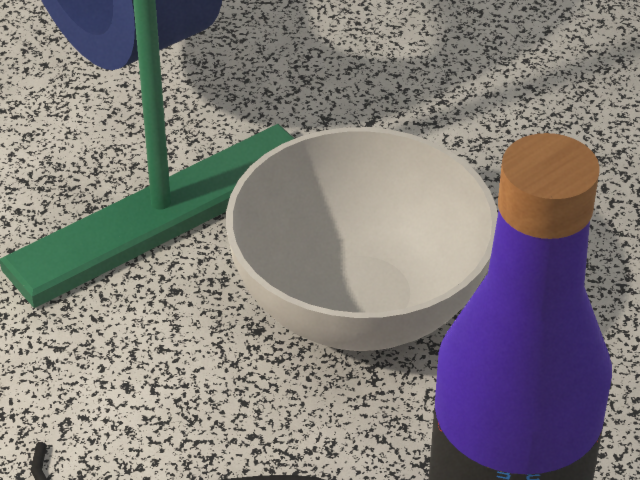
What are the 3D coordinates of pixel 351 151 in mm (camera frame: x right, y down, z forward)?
(15, -42, 836)

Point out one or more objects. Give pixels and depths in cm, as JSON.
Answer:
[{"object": "bowl", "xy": [361, 236], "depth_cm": 84.5}]

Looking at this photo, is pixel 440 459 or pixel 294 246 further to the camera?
pixel 294 246

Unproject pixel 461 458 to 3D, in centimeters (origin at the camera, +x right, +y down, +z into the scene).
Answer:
(4.9, 7.6, 61.8)

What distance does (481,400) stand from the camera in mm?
595

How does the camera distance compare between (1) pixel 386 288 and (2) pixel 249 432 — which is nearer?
(2) pixel 249 432

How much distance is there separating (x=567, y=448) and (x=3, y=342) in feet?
0.996

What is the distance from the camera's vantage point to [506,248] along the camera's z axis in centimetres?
56.3

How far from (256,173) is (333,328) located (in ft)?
0.316

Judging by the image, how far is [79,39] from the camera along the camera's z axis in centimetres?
84.8

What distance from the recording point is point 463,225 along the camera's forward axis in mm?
820

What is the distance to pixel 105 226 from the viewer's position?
2.760 ft

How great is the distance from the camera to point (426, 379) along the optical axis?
79.1 cm

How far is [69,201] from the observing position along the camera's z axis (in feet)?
2.856

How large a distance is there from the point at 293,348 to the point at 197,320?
47 millimetres

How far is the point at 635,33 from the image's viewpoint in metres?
0.965

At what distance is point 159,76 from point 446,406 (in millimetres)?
252

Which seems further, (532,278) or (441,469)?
(441,469)
